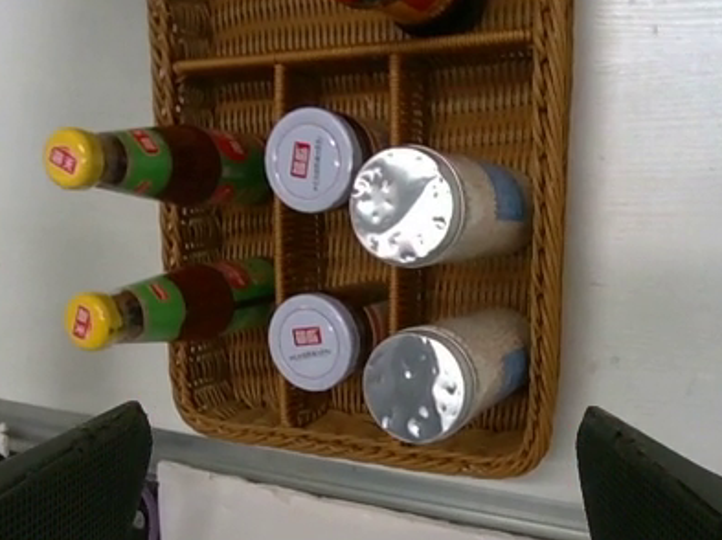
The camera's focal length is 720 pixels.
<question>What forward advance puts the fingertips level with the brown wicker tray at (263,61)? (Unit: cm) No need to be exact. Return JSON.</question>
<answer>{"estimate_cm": 36}</answer>
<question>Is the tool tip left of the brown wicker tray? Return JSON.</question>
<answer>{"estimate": false}</answer>
